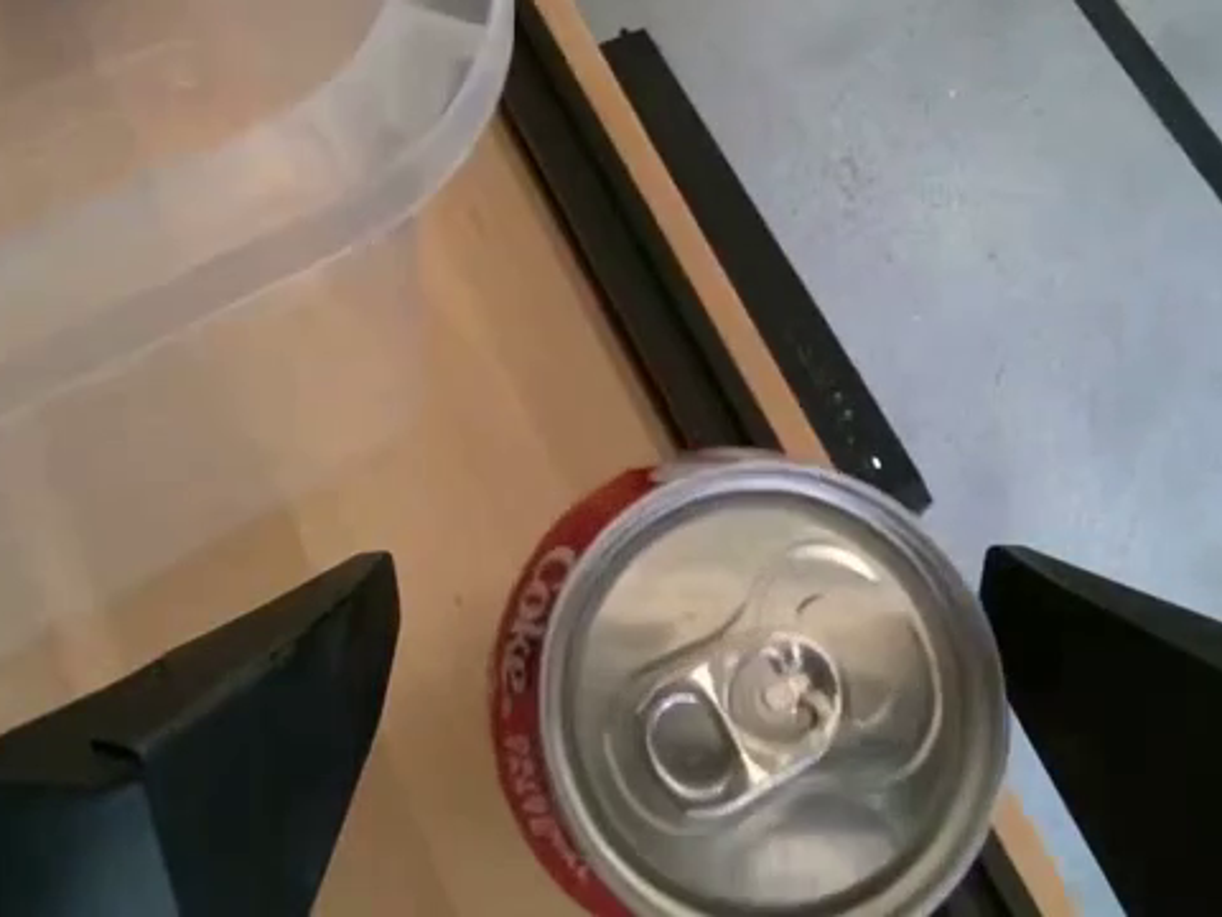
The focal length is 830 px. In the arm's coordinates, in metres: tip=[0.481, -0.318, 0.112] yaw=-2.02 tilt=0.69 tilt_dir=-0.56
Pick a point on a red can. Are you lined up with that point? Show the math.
Red can: pixel (749, 686)
Where the gripper would land, going straight down: (692, 601)
Error right in the image ≈ 0.004 m
Error up in the image ≈ -0.011 m
Image right, in the arm's axes = (cos(yaw), sin(yaw)) = (cos(-2.02), sin(-2.02)) = (-0.434, -0.901)
Image up, in the arm's axes = (-sin(yaw), cos(yaw)) = (0.901, -0.434)
Move = error right · image right + error up · image up = 0.004 · (-0.434, -0.901) + (-0.011) · (0.901, -0.434) = (-0.012, 0.001) m
Goal = tip + move = (0.481, -0.318) + (-0.012, 0.001) = (0.469, -0.317) m
Distance to move = √((-0.012)² + 0.001²) = 0.012 m
Lined up (within 0.02 m)? 0.012 < 0.02, so yes
